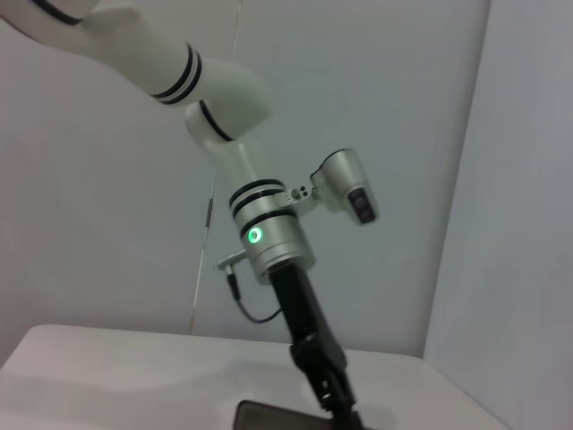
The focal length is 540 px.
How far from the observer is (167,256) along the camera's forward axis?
29.78 inches

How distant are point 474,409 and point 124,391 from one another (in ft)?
1.365

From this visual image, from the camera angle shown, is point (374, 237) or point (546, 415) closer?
point (546, 415)

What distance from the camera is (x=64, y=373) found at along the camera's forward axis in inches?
23.42

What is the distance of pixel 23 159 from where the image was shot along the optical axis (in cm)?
68.3

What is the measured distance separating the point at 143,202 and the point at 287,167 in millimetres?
206

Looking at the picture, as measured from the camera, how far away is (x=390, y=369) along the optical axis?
0.775 metres

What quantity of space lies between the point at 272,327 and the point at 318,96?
0.348 meters

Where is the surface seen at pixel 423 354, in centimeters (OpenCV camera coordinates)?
(20.6, 21.7, 85.9)

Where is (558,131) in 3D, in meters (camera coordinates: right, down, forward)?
(0.307, -0.099, 0.632)

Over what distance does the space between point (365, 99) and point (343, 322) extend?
1.109ft

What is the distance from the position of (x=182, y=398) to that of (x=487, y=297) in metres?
0.402

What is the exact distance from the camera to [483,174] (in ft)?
2.495

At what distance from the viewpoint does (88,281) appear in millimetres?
731

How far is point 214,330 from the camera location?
79.5 centimetres

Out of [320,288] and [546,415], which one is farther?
[320,288]

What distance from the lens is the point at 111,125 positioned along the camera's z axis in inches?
27.90

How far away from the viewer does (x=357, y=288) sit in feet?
2.731

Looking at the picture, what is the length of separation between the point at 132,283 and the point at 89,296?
5.8 centimetres

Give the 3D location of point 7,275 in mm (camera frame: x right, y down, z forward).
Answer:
(-363, 75, 697)
